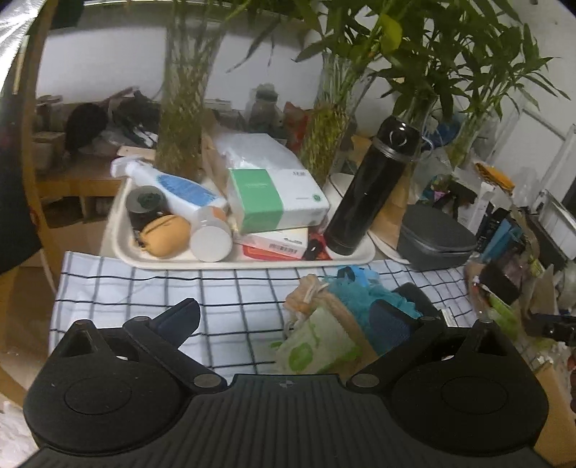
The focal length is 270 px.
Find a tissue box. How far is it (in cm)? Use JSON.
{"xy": [283, 198], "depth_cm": 36.8}
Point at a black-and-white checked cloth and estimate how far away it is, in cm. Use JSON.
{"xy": [244, 315], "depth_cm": 31.4}
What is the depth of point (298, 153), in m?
0.49
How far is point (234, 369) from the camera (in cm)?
26.0
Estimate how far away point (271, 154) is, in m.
0.46
